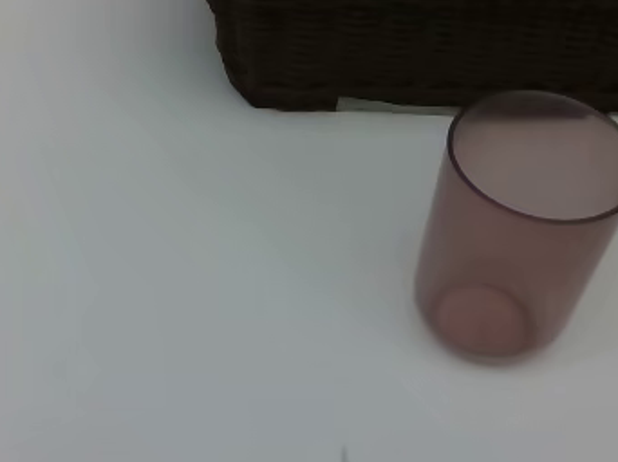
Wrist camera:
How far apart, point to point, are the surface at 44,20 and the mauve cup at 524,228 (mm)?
Straight line: 302 mm.
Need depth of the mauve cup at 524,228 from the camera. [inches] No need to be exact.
Depth: 15 in.
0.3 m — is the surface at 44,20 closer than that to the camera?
No
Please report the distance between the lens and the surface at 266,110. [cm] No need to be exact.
The camera is 54 cm from the surface at 266,110.
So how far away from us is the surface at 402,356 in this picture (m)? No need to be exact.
Roughly 0.45 m.
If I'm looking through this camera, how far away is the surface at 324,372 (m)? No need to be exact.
Maybe 0.44 m.
